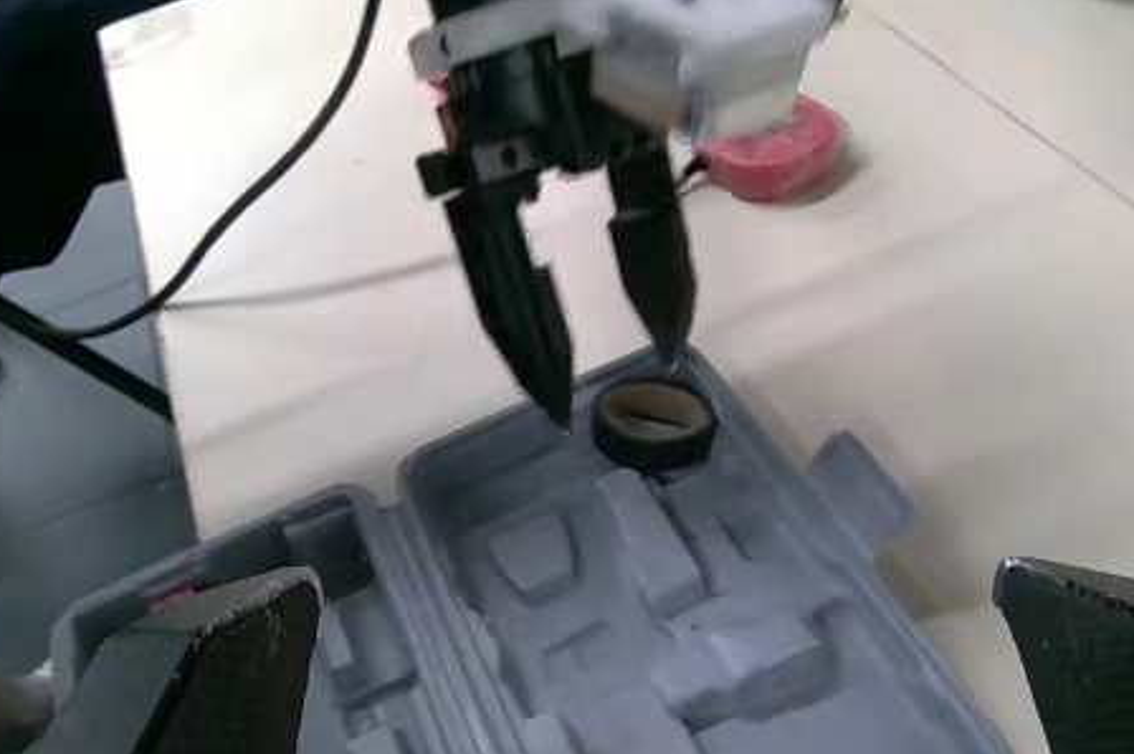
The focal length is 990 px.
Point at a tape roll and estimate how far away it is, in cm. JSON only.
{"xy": [656, 449], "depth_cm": 34.1}
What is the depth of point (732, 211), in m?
0.443
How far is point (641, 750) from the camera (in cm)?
28.6
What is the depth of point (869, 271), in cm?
40.6
